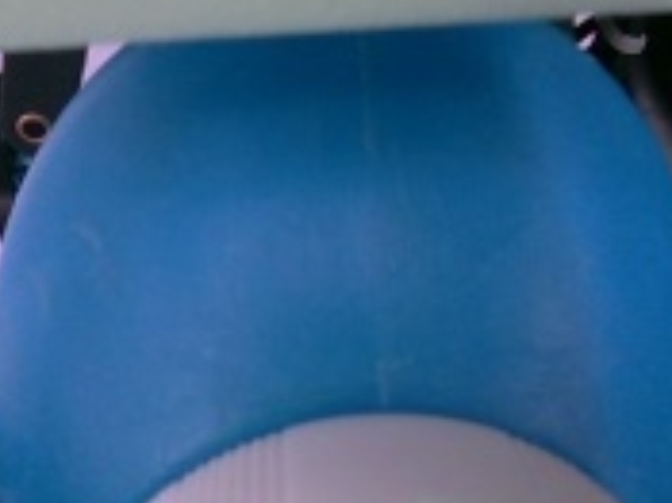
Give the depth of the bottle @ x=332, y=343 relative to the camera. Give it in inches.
~2.9 in

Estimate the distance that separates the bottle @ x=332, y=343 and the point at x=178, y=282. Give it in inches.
~0.6 in

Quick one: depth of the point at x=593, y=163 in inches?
~3.4 in

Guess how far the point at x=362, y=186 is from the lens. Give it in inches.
~3.1 in

